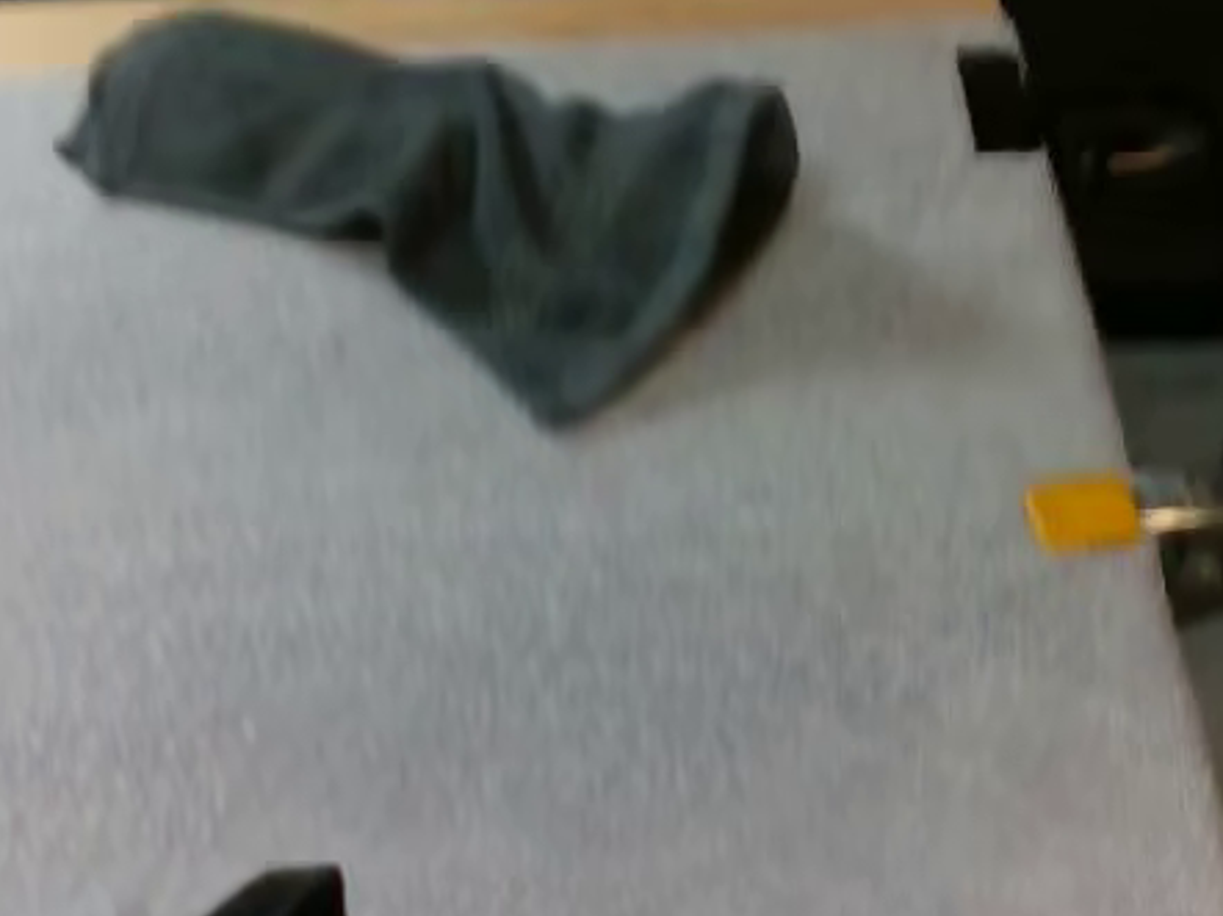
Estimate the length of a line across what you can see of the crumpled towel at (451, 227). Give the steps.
Physical size ≈ 24.7 cm
Endpoints: (88, 181), (741, 264)
Apparent size = √((741 - 88)² + (264 - 181)²) = 658 px
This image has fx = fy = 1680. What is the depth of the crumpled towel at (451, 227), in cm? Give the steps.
Distance = focal length × physical size / apparent size = 1680 × 24.7 / 658 = 63.1 cm
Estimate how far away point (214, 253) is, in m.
0.611
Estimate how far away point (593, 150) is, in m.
0.599
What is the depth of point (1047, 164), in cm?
64.7
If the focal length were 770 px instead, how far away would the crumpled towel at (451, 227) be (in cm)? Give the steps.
Distance = focal length × physical size / apparent size = 770 × 24.7 / 658 = 28.9 cm
